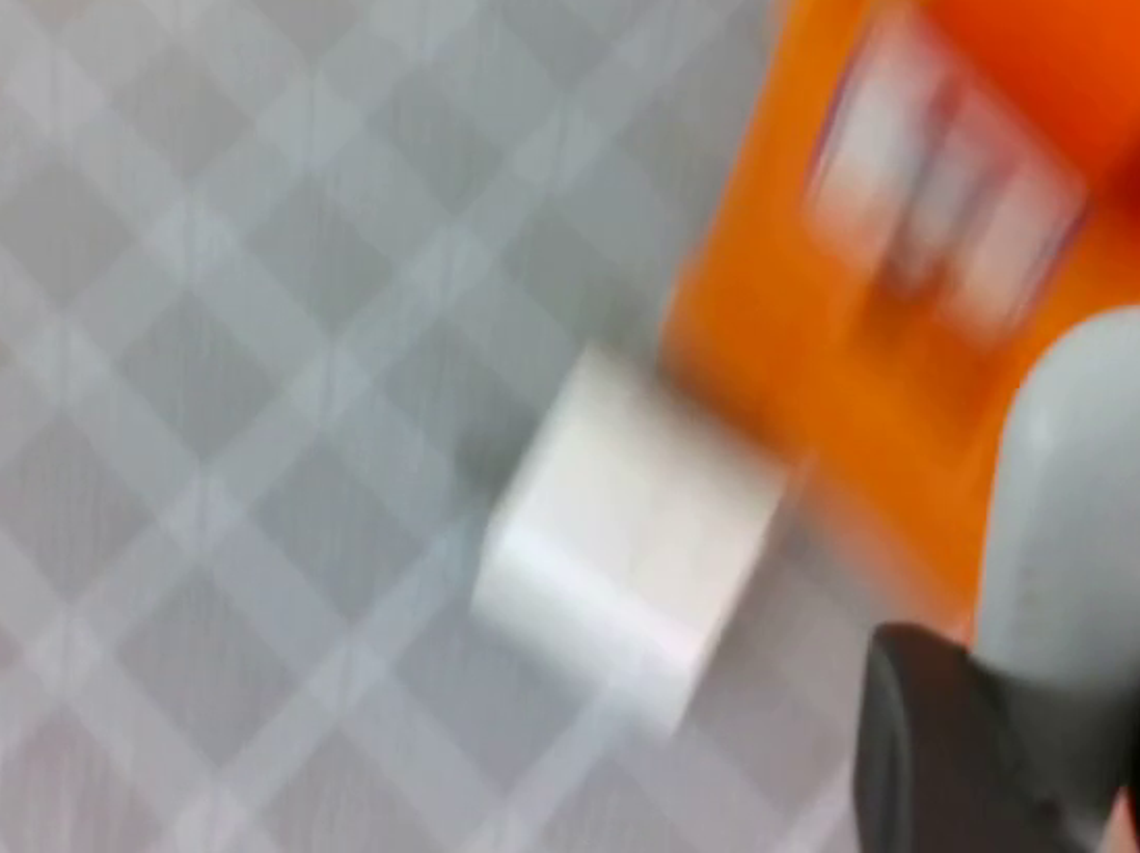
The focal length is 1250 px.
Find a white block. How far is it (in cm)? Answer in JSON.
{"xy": [630, 526], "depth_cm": 26.8}
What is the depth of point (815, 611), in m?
0.294
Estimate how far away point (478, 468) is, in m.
0.295
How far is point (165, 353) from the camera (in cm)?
29.6
